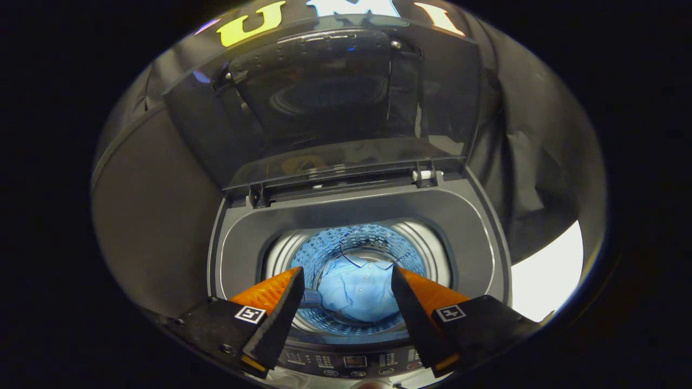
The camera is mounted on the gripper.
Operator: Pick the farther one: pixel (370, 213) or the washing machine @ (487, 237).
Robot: pixel (370, 213)
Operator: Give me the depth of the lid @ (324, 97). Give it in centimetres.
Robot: 14.1 centimetres
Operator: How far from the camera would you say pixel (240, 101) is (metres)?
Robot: 0.130 metres
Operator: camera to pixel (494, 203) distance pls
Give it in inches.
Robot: 26.8 inches
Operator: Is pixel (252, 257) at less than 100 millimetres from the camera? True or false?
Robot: false
